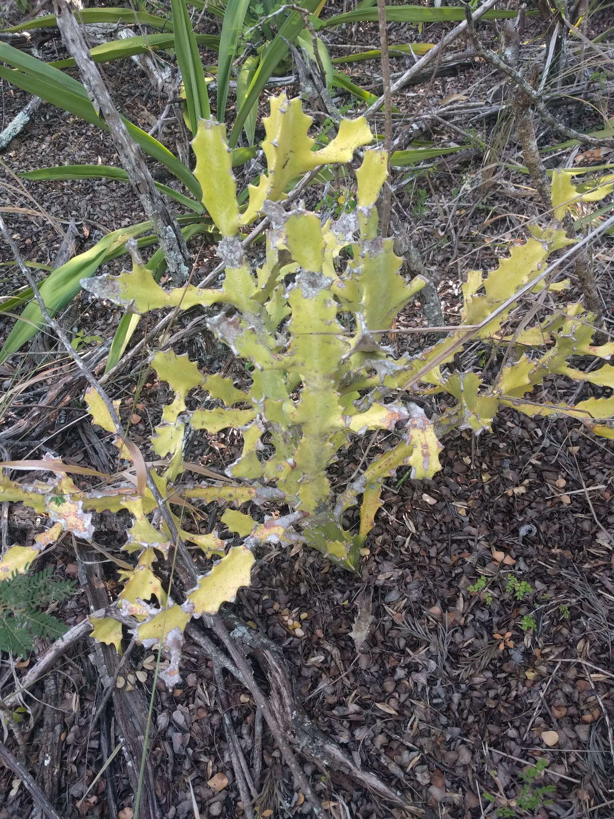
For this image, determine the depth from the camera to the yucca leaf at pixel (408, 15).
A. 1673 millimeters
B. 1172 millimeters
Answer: B
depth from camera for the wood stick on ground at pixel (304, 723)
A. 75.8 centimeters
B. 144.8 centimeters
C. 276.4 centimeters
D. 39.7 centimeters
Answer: A
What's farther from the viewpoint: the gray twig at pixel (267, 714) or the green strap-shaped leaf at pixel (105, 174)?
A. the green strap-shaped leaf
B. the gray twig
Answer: A
